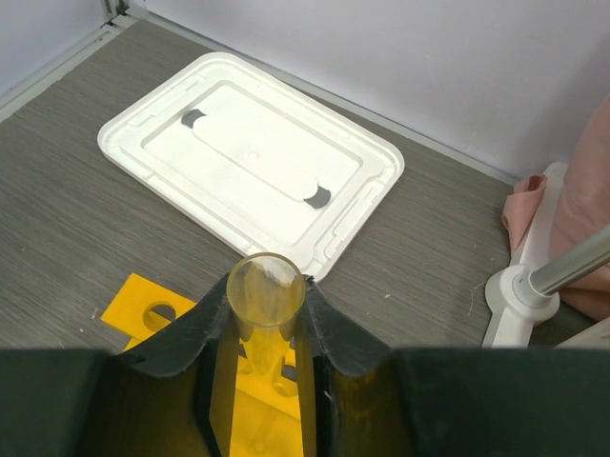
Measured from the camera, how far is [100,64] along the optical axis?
0.512 metres

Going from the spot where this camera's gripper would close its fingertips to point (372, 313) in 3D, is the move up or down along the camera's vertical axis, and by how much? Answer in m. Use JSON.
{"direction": "down", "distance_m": 0.061}

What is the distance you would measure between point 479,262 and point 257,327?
0.377 m

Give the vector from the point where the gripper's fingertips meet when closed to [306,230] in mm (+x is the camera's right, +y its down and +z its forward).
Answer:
(15, -17, 274)

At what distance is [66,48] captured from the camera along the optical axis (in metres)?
0.567

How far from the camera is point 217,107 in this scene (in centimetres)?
49.6

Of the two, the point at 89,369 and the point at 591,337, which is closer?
the point at 89,369

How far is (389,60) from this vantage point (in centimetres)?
49.1

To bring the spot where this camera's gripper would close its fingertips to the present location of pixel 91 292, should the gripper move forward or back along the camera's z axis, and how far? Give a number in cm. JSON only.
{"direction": "forward", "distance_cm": 21.2}

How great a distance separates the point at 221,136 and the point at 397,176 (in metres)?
0.204

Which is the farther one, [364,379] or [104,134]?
[104,134]

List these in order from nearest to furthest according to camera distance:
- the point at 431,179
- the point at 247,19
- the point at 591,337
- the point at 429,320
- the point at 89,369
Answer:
the point at 89,369
the point at 591,337
the point at 429,320
the point at 431,179
the point at 247,19

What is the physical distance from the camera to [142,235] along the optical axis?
398 millimetres

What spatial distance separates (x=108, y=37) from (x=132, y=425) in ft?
2.090

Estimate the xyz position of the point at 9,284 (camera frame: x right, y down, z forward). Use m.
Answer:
(-0.269, 0.051, 0.352)

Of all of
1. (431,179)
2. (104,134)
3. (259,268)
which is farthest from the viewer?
(431,179)

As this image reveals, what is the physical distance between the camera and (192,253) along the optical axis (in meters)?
0.396

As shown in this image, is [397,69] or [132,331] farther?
[397,69]

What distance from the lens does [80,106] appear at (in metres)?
0.472

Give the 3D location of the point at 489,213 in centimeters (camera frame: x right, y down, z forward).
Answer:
(20.5, -1.6, 47.6)

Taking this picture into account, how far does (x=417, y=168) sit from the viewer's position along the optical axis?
49.6 centimetres

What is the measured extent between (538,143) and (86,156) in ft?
1.661

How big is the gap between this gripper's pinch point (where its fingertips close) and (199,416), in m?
0.080

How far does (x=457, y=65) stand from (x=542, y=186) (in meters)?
0.158

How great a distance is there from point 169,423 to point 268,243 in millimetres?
355

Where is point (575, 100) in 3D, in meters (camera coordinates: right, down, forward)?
(0.270, -0.128, 0.433)

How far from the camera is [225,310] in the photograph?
107 millimetres
